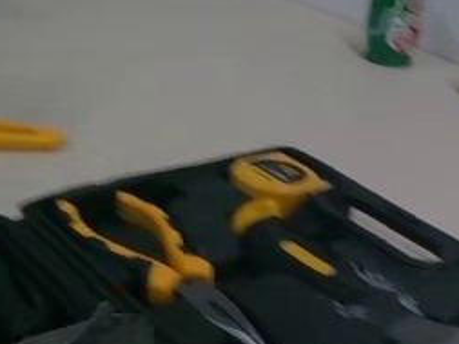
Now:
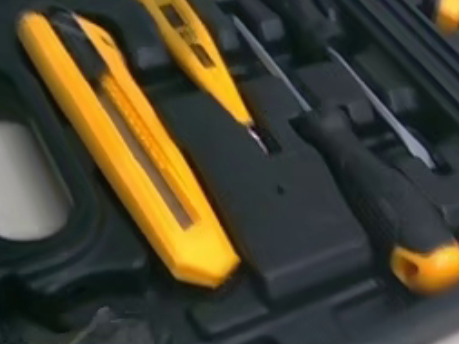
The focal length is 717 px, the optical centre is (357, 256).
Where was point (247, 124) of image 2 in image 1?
out of view
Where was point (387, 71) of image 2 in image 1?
out of view
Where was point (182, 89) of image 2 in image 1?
out of view
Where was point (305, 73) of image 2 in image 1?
out of view
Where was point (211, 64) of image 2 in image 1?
out of view
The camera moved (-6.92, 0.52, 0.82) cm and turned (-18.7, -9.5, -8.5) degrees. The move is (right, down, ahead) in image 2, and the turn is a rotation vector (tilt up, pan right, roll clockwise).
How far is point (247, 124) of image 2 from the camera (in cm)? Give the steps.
In image 1: out of view, so can't triangulate
Depth by eye ≈ 26.2 cm
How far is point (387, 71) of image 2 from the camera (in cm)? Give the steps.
In image 1: out of view, so can't triangulate
Depth by eye ≈ 28.7 cm
